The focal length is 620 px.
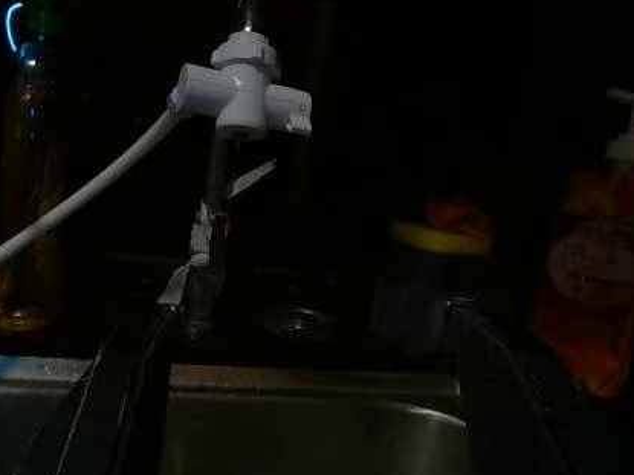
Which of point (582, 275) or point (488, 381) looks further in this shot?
point (582, 275)

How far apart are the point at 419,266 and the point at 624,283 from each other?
0.564ft

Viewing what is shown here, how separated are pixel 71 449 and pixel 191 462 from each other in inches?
17.98

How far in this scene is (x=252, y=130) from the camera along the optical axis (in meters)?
0.361

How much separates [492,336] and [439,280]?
502 millimetres

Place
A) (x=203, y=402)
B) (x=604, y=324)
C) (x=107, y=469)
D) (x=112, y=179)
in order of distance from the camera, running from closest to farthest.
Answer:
(x=107, y=469)
(x=112, y=179)
(x=203, y=402)
(x=604, y=324)

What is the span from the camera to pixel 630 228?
55.1 cm

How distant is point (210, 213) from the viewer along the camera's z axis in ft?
1.721

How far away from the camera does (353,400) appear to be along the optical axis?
20.86 inches

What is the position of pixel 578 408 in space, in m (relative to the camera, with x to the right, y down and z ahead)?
(0.032, 0.021, 0.078)

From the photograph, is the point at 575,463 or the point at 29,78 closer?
the point at 575,463

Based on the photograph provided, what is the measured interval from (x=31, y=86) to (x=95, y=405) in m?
0.445

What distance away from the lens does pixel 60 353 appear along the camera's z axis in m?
0.478

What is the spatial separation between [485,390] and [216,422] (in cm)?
43.2

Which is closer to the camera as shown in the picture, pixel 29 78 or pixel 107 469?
pixel 107 469

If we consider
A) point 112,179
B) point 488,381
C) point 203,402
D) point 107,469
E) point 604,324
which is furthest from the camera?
point 604,324

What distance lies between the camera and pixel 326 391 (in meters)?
0.529

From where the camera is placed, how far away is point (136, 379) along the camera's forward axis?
0.079 metres

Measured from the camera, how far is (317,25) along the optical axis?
1.887ft

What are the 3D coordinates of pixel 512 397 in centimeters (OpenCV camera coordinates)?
(2.6, 2.1, 8.4)

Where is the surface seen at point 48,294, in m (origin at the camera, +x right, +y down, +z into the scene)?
(-0.224, 0.047, 0.498)

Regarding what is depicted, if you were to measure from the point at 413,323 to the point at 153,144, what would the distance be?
1.022 feet

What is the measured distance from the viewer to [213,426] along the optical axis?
1.616 feet
